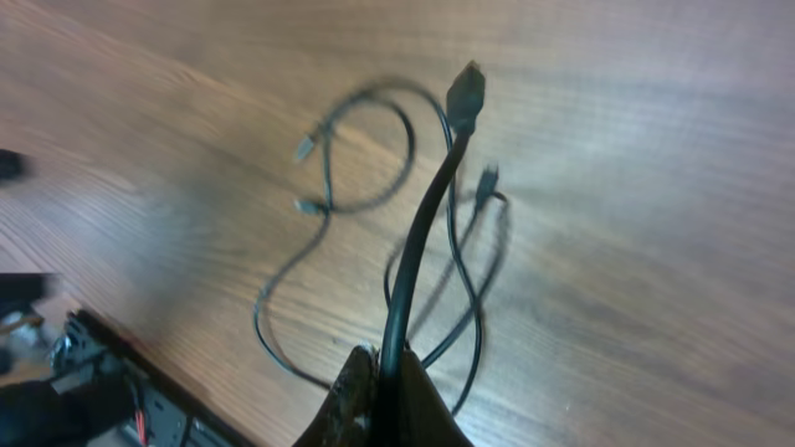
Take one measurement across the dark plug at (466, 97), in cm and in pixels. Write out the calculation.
Actual size ≈ 3.1 cm
Edges: (446, 96), (483, 98)
Size in the image = sqrt((483 - 446)^2 + (98 - 96)^2) = 37 px
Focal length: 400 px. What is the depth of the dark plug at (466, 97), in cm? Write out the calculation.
Distance = focal length * actual size / size in the image = 400 * 3.1 / 37 = 33.5 cm
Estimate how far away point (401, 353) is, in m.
0.089
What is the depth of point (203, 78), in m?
0.449
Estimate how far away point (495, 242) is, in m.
0.336
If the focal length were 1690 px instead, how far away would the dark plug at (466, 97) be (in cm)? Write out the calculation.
Distance = focal length * actual size / size in the image = 1690 * 3.1 / 37 = 141.6 cm
